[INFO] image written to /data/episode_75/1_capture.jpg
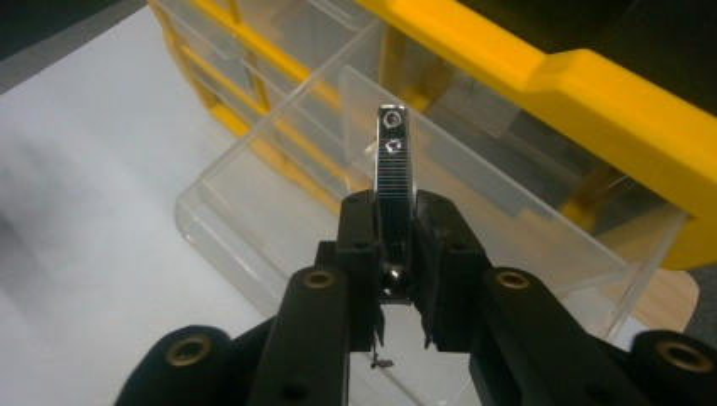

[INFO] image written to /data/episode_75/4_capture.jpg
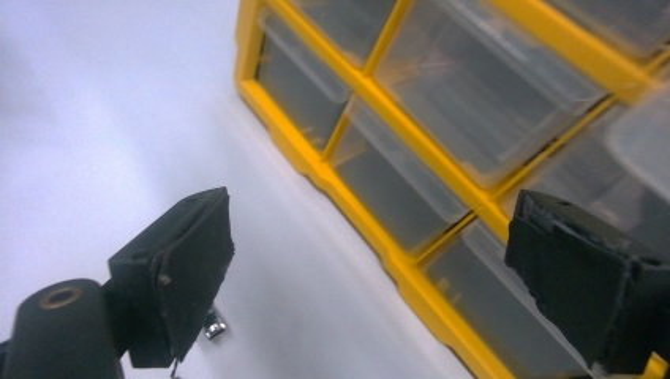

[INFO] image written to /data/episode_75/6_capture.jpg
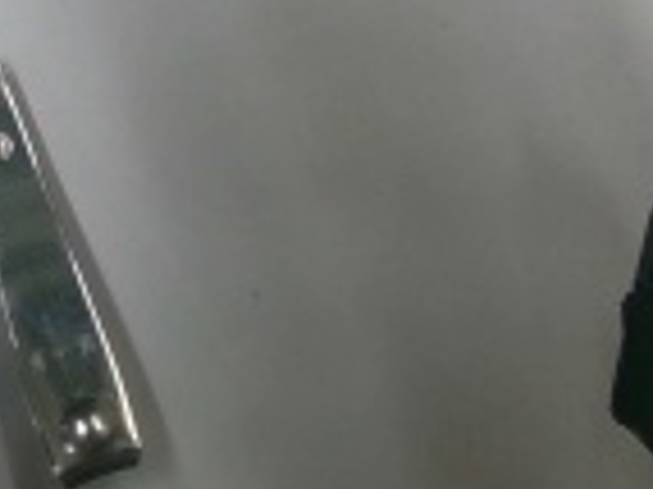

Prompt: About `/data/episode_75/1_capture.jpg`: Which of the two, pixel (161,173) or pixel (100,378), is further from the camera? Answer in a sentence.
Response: Pixel (161,173) is the more distant one.

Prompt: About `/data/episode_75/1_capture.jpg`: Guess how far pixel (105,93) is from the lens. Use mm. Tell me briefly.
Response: Depth: 479 mm.

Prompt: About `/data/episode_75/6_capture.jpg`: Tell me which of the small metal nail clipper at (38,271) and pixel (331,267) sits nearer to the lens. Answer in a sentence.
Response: The small metal nail clipper at (38,271) is closest.

